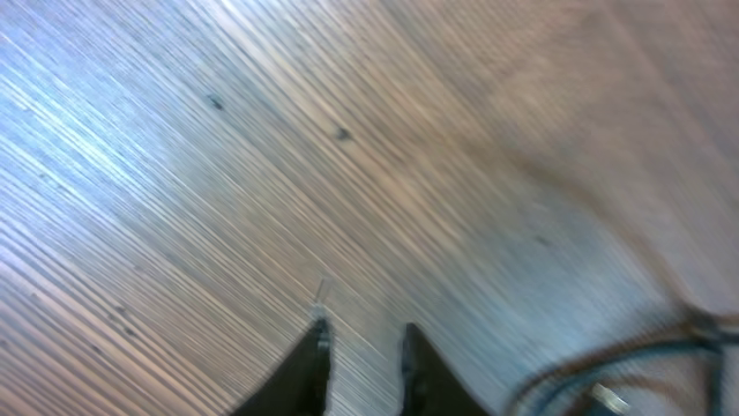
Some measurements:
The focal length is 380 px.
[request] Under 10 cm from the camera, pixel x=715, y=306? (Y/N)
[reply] N.
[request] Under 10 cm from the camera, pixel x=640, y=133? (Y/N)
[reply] N.
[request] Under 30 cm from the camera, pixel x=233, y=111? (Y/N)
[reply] Y.
